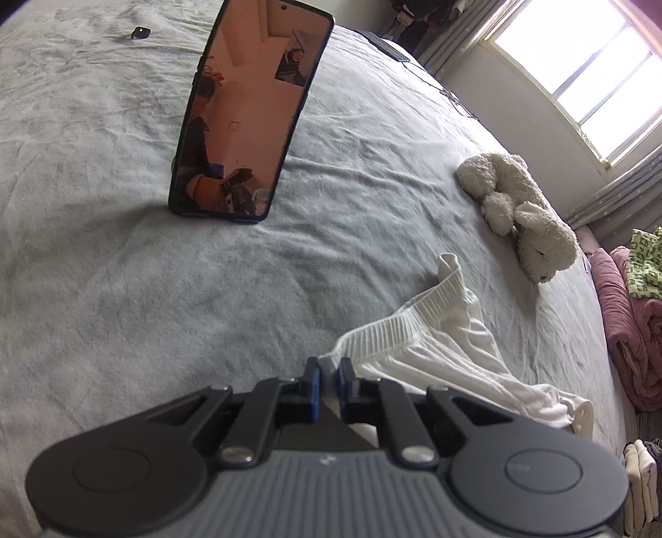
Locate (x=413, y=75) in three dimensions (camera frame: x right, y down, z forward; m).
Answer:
(0.340, -0.853, 0.967)

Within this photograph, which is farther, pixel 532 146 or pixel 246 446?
pixel 532 146

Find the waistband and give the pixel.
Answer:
(396,326)

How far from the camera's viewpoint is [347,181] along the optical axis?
0.299 m

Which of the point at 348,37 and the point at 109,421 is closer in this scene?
the point at 109,421

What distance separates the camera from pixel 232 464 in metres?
0.056

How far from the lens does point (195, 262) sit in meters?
0.179

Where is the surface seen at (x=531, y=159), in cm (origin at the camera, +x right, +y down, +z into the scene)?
(155.0, -100.5, 181.5)

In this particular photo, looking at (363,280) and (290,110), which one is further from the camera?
(363,280)

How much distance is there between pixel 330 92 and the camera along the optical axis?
0.419m

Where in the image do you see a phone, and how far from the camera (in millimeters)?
(248, 111), 170 millimeters

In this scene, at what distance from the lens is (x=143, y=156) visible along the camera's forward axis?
0.644ft

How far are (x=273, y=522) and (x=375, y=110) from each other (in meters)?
0.572

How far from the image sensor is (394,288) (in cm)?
25.5

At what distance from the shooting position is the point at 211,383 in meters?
0.149

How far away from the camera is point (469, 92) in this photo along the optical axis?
6.032 feet

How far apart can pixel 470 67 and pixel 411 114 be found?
1.969 meters

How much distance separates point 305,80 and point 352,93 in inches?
14.41

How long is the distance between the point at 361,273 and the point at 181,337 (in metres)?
0.143
